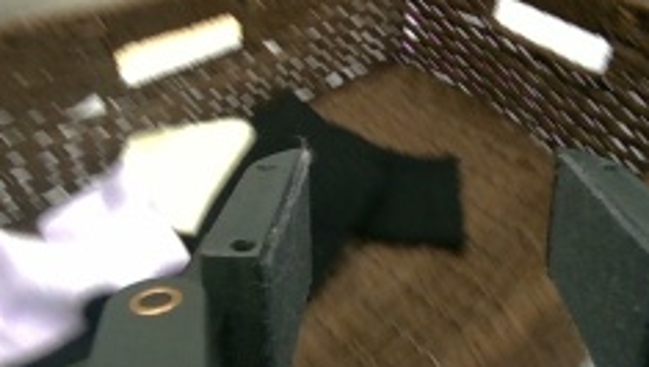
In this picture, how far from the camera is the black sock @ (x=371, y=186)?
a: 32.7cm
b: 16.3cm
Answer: a: 32.7cm
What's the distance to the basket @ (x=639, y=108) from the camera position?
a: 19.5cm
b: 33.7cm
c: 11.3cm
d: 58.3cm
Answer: b: 33.7cm
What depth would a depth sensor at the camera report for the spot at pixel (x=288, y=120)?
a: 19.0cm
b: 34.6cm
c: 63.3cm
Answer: b: 34.6cm
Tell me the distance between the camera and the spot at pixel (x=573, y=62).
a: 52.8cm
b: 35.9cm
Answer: b: 35.9cm
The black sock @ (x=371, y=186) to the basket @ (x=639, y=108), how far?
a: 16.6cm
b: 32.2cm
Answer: a: 16.6cm
